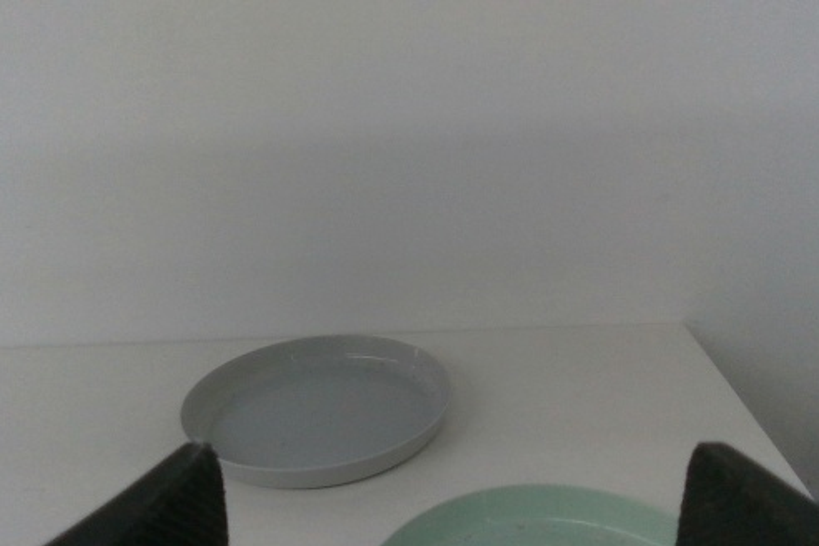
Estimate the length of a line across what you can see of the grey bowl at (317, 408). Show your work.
Physical size ≈ 18.6 cm
Edge pixels: (183, 431), (452, 393)
Apparent size = sqrt((452 - 183)^2 + (431 - 393)^2) = 272 px
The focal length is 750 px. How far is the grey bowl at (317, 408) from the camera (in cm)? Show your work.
Distance from the camera = focal length * physical size / apparent size = 750 * 18.6 / 272 = 51.3 cm
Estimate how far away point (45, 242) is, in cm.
62.7
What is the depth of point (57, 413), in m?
0.551
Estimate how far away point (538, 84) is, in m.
0.579
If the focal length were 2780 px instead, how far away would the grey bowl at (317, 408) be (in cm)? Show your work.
Distance from the camera = focal length * physical size / apparent size = 2780 * 18.6 / 272 = 190.1 cm
